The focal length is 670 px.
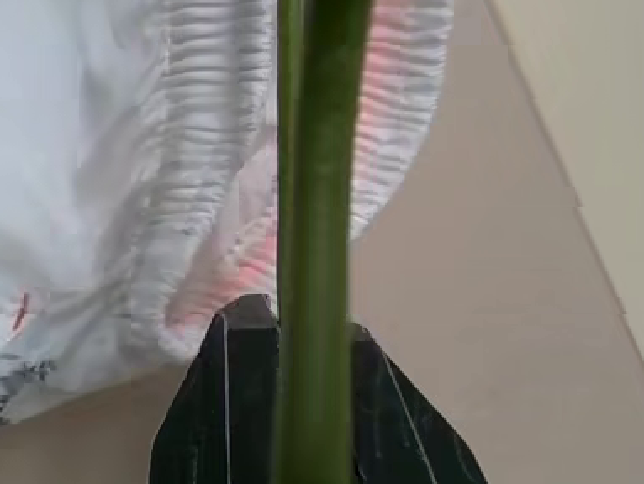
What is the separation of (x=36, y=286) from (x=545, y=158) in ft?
0.723

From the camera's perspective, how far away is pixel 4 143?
0.488 ft

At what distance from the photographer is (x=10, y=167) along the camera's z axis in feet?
0.479

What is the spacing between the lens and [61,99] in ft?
0.517

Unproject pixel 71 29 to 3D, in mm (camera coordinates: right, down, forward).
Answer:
(-63, -54, 163)

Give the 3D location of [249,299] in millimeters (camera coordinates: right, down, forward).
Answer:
(-10, 8, 92)

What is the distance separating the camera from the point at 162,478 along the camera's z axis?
0.208 ft

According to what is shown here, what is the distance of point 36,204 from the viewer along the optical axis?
0.466 ft

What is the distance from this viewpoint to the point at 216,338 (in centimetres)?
7.7

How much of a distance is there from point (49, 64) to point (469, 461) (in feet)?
0.463

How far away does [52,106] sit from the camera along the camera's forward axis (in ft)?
0.515

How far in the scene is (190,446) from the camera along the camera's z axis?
6.5 centimetres

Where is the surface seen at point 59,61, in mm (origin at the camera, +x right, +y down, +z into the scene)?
(-65, -45, 161)

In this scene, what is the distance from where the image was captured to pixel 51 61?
0.529 ft
